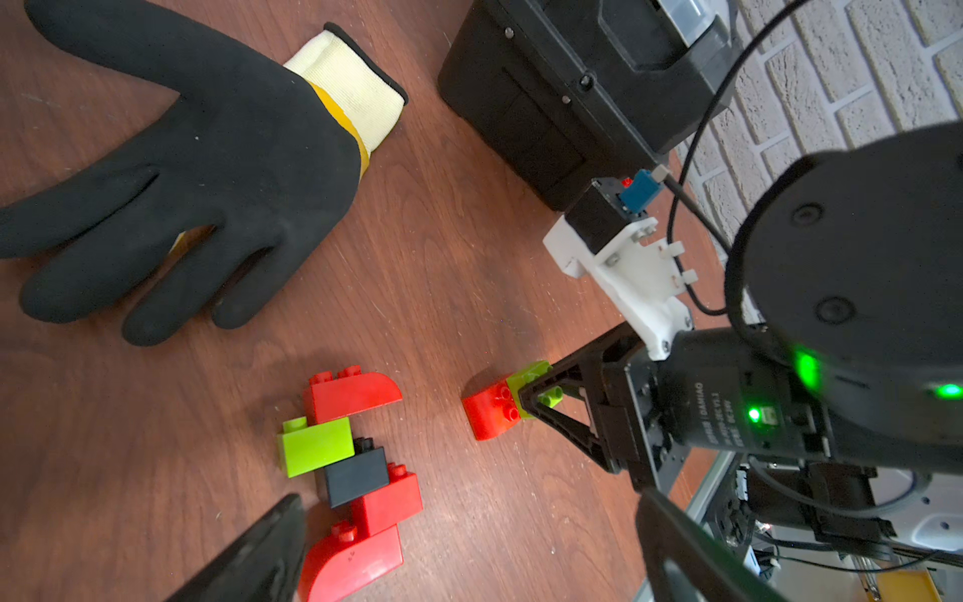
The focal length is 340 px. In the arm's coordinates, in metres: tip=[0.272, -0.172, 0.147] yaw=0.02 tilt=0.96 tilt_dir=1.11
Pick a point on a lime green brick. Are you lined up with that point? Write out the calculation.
Lime green brick: pixel (316, 446)
Spot straight below the gripper: (365, 472)
Gap right in the image ≈ -0.026 m
Gap up in the image ≈ 0.013 m
Image right, in the arm's axes = (cos(yaw), sin(yaw)) = (cos(0.02), sin(0.02)) = (1.000, 0.020)
Image up, in the arm's axes = (-sin(yaw), cos(yaw)) = (-0.020, 1.000)
Move = gap right × image right + gap up × image up = -0.026 × (1.000, 0.020) + 0.013 × (-0.020, 1.000) = (-0.026, 0.012) m
Target = tip + move = (0.272, -0.172) + (-0.026, 0.012) = (0.246, -0.160) m
Distance to move = √((-0.026)² + 0.012²) = 0.029 m
Lined up (within 0.02 m)? 0.029 ≥ 0.02, so no
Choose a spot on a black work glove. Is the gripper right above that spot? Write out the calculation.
Black work glove: pixel (249, 161)
Spot straight below the gripper: (365, 472)
Gap right in the image ≈ -0.082 m
Gap up in the image ≈ 0.164 m
Image right, in the arm's axes = (cos(yaw), sin(yaw)) = (cos(0.02), sin(0.02)) = (1.000, 0.020)
Image up, in the arm's axes = (-sin(yaw), cos(yaw)) = (-0.020, 1.000)
Move = gap right × image right + gap up × image up = -0.082 × (1.000, 0.020) + 0.164 × (-0.020, 1.000) = (-0.085, 0.162) m
Target = tip + move = (0.272, -0.172) + (-0.085, 0.162) = (0.187, -0.010) m
Distance to move = √((-0.085)² + 0.162²) = 0.183 m
Lined up (within 0.02 m)? 0.183 ≥ 0.02, so no
